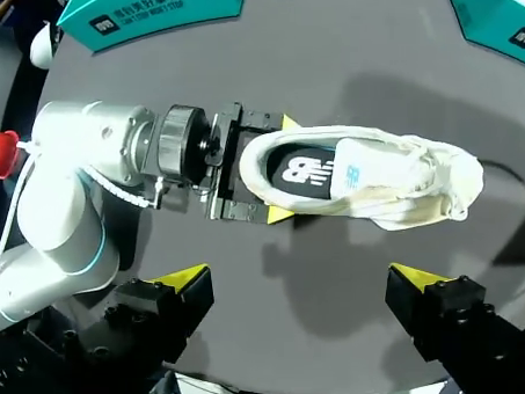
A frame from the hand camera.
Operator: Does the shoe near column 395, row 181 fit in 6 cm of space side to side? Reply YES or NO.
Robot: NO.
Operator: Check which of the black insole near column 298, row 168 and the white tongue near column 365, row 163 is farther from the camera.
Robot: The black insole is farther.
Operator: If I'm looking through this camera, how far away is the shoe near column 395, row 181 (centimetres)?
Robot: Approximately 20.6 cm.
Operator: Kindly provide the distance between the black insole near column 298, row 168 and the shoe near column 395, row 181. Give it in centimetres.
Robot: About 10.8 cm.
